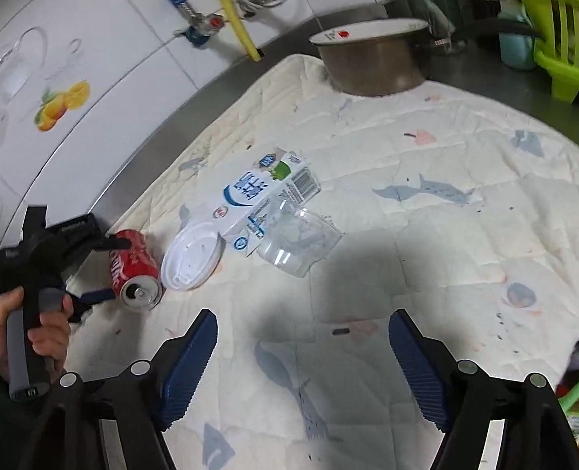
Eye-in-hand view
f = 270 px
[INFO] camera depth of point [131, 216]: 37.9 centimeters
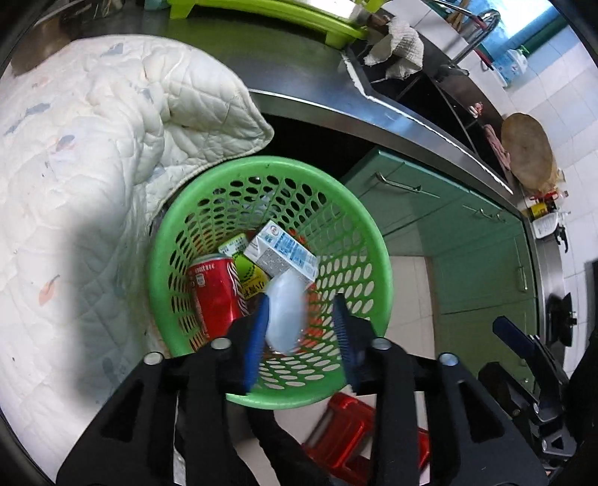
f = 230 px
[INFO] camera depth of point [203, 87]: 18.2 centimeters
